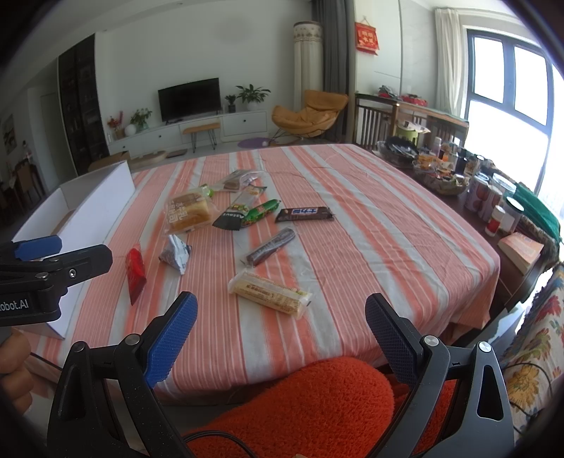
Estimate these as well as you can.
How far away does pixel <257, 113> sit from the point where this was shot, in meters? Reply in plain English.

Pixel <257, 113> appears at a camera distance of 2.63 meters.

Depth of pixel <166, 177> from the viewer, in meters? Reply in plain English.

The z-distance from the camera to pixel <166, 177> is 0.60 meters.

How far from the camera would you say pixel <255, 148> is, in meters? Reply in plain English.

In camera coordinates, pixel <255, 148> has a depth of 2.40 meters.

Measure the straight-line distance from pixel <325, 104> to pixel <332, 403>. Answer in meters. Reply in plain English.

Taking depth into account, pixel <325, 104> and pixel <332, 403> are 2.71 meters apart.

Is pixel <313, 350> or is pixel <332, 403> the farther one from the camera? Reply in plain English.

Out of pixel <313, 350> and pixel <332, 403>, the one further from the camera is pixel <313, 350>.

